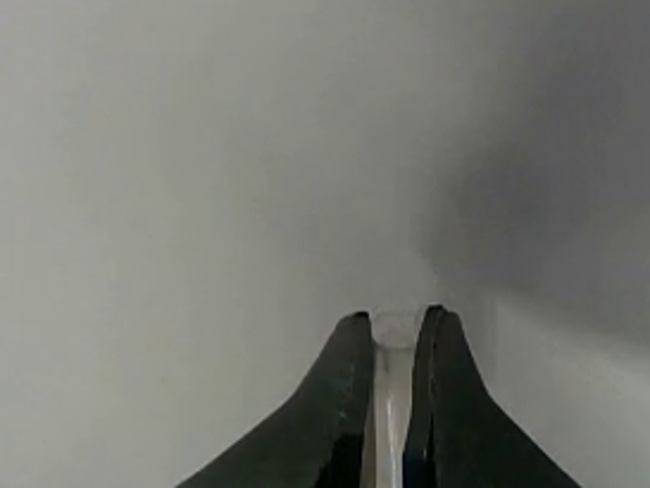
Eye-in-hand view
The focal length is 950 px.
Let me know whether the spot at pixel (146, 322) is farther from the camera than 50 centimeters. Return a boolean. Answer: False
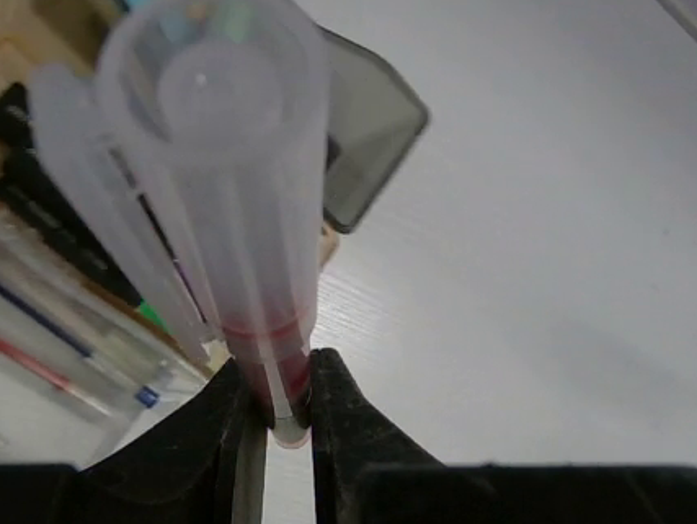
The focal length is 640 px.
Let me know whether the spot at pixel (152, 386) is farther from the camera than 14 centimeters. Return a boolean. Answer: True
